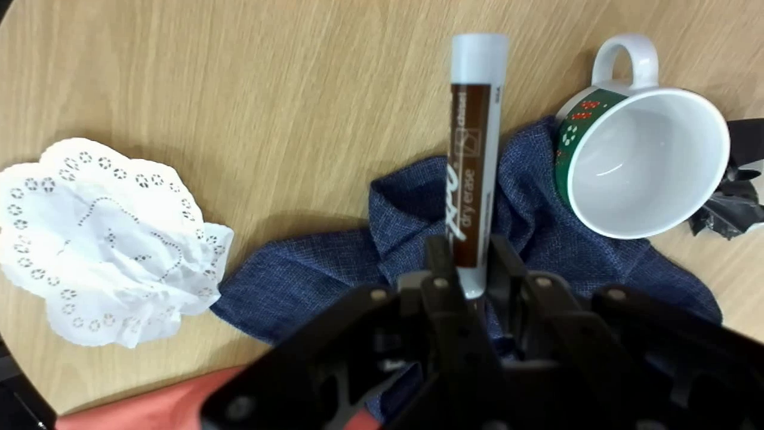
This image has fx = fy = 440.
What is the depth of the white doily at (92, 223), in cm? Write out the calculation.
Physical size ≈ 20.5 cm
Endpoints: (38, 161), (180, 324)
Apparent size = √((180 - 38)² + (324 - 161)²) = 216 px
Depth = focal length · physical size / apparent size = 440 · 20.5 / 216 = 41.8 cm
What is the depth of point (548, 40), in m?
0.37
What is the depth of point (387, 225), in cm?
39.5
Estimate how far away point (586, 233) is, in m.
0.40
